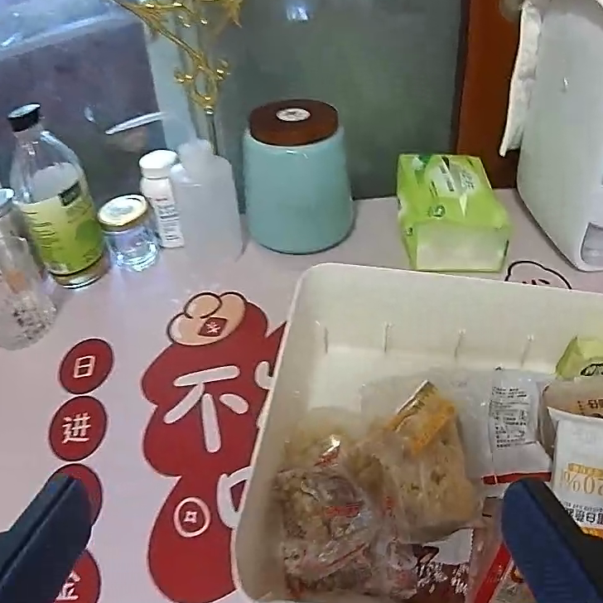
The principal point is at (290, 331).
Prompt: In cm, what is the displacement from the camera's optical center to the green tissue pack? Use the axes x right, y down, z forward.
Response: (15.2, -11.5, 45.3)

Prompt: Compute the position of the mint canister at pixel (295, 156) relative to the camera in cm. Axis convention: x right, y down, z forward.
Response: (0.5, -16.6, 44.4)

